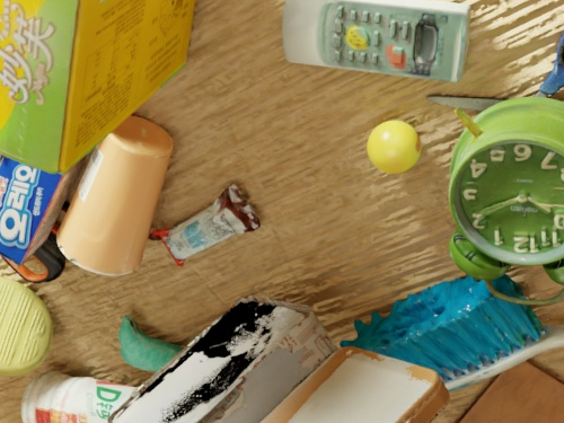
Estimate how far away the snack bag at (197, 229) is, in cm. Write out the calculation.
Endpoints: (168, 252), (252, 203)
Physical size ≈ 8.4 cm
Apparent size = √((252 − 168)² + (252 − 203)²) = 97 px
Focal length ≈ 1040 px
Depth = focal length × physical size / apparent size = 1040 × 8.4 / 97 = 90.1 cm
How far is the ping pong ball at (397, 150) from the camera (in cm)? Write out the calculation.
Endpoints: (366, 148), (421, 148)
Physical size ≈ 4.2 cm
Apparent size = 421 − 366 = 55 px
Depth = focal length × physical size / apparent size = 1040 × 4.2 / 55 = 79.4 cm
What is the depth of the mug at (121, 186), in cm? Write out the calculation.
Endpoints: (141, 117), (90, 272)
Physical size ≈ 13.9 cm
Apparent size = √((141 − 90)² + (272 − 117)²) = 163 px
Depth = focal length × physical size / apparent size = 1040 × 13.9 / 163 = 88.7 cm
